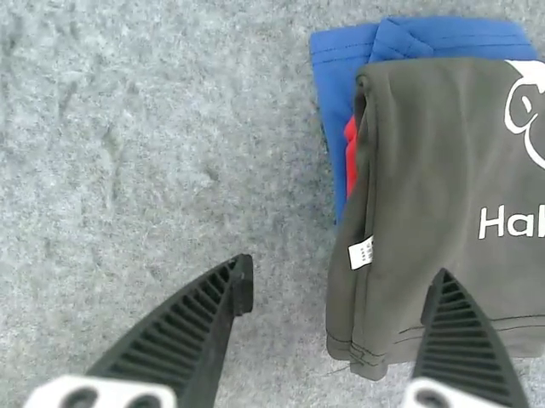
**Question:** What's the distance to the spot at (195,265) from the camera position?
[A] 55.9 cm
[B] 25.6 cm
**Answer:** B

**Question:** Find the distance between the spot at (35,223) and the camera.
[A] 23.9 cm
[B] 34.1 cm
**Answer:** A

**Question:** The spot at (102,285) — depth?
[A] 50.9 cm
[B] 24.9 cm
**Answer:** B

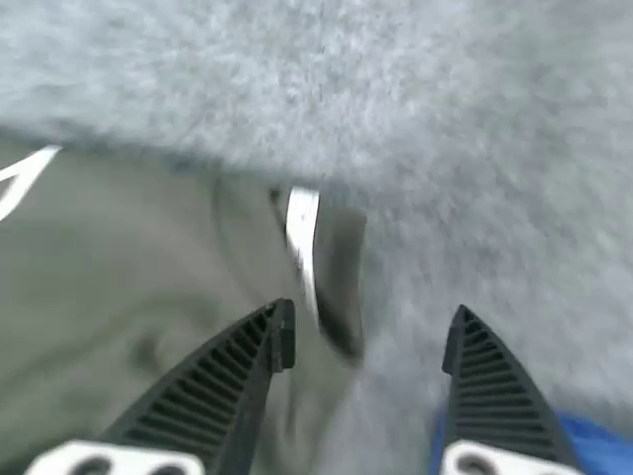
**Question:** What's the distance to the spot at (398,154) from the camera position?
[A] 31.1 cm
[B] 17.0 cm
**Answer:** B

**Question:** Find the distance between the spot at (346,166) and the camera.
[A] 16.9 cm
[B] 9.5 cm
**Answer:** A

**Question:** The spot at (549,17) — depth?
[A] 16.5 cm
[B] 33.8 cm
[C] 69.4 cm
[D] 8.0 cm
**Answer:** A

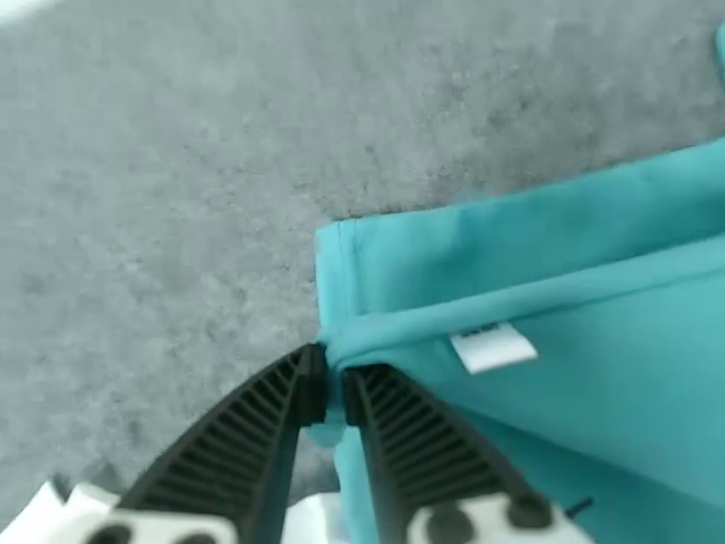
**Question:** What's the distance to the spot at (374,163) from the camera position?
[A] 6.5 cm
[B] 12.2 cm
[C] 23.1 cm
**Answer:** C

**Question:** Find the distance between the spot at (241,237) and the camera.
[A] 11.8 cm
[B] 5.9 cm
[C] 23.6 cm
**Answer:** C

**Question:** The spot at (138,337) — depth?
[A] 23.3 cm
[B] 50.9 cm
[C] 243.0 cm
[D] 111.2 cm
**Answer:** A

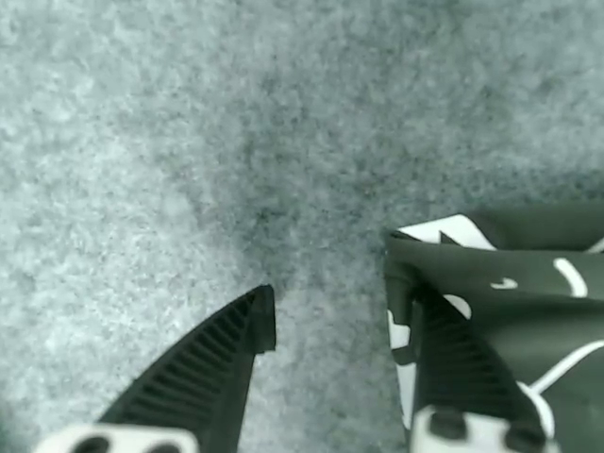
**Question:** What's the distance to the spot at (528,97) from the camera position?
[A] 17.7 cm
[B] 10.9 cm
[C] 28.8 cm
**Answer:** B

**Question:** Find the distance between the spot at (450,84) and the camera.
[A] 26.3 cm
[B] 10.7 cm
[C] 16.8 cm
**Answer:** B

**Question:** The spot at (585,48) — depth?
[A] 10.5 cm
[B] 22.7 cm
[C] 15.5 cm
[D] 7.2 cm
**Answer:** A

